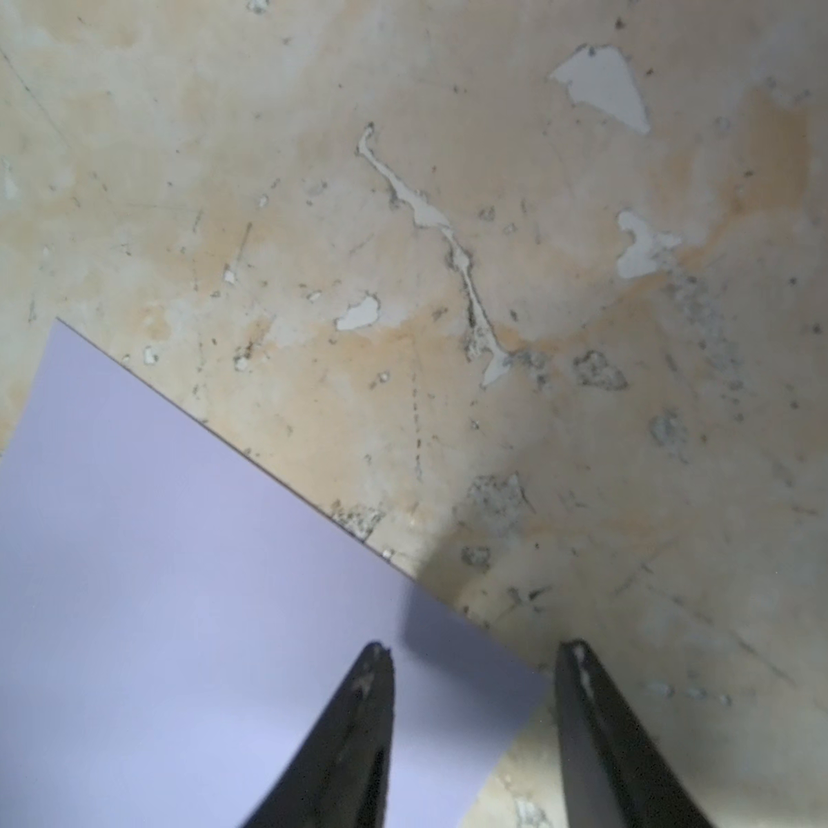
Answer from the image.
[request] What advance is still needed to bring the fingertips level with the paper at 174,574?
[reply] about 2.4 centimetres
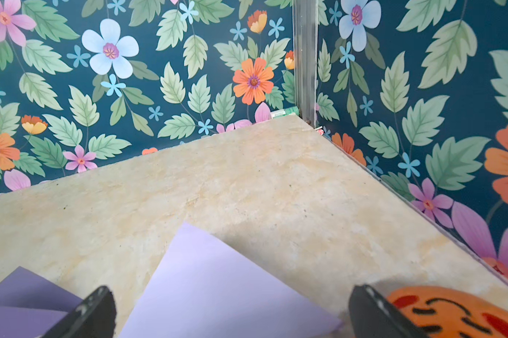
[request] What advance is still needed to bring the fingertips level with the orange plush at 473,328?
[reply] about 1.3 centimetres
